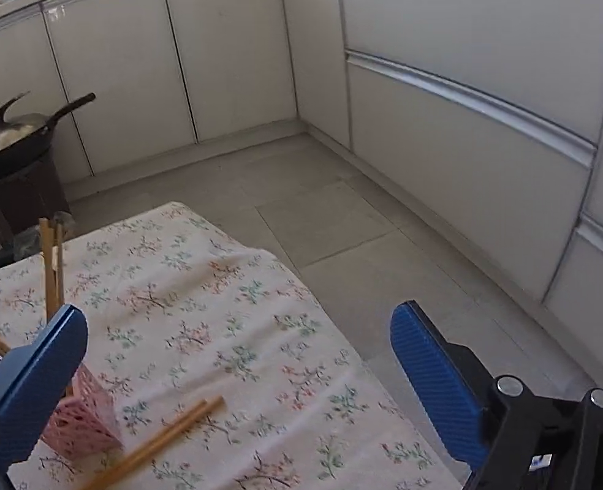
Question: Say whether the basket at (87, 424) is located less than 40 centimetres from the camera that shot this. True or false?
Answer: True

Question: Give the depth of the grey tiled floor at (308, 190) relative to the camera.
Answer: 117.5 centimetres or so.

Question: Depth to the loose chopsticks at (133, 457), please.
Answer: Roughly 30.6 centimetres from the viewpoint.

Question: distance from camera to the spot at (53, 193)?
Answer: The camera is 95.0 centimetres from the spot at (53, 193).

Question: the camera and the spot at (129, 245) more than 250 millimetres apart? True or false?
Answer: True

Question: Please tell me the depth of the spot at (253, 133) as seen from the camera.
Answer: It's about 139.4 centimetres away.

